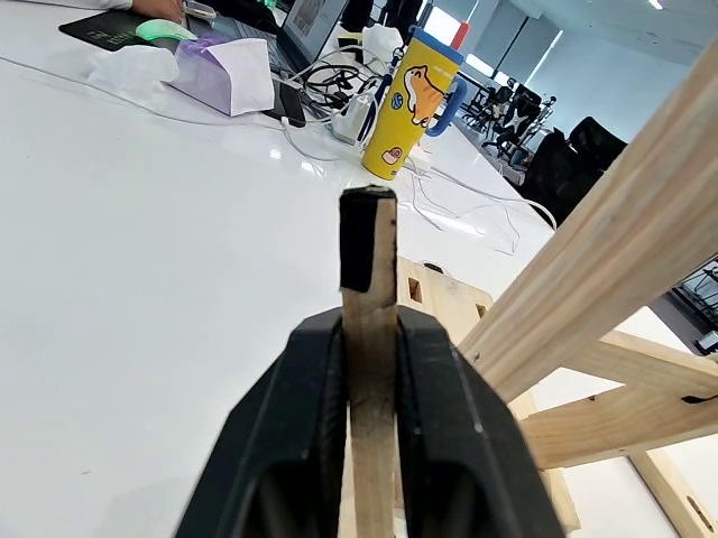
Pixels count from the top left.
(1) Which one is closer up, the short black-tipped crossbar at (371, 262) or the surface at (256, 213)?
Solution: The short black-tipped crossbar at (371, 262)
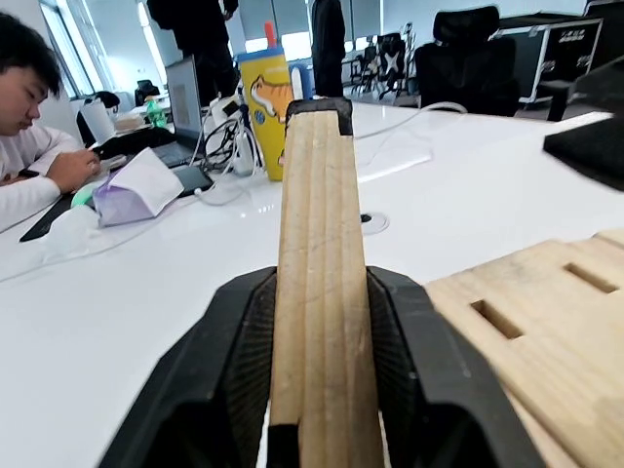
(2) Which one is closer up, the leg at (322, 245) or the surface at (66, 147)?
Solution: The leg at (322, 245)
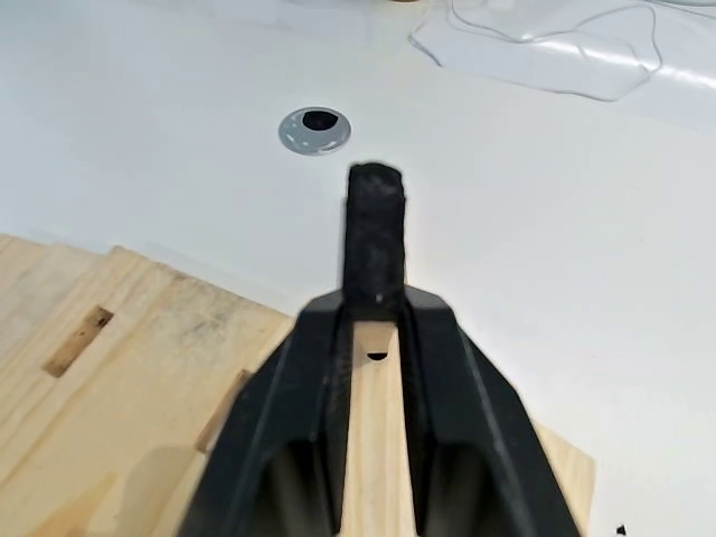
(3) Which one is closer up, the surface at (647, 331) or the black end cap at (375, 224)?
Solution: The black end cap at (375, 224)
